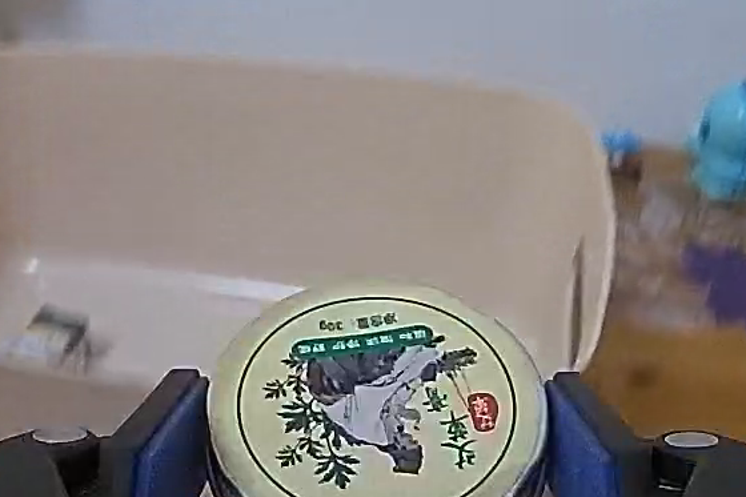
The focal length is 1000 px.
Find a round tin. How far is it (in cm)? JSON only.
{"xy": [376, 417], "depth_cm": 12.9}
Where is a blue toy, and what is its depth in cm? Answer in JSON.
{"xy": [738, 128], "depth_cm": 54.2}
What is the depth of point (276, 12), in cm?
62.7
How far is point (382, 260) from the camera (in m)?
0.448
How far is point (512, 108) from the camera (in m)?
0.407
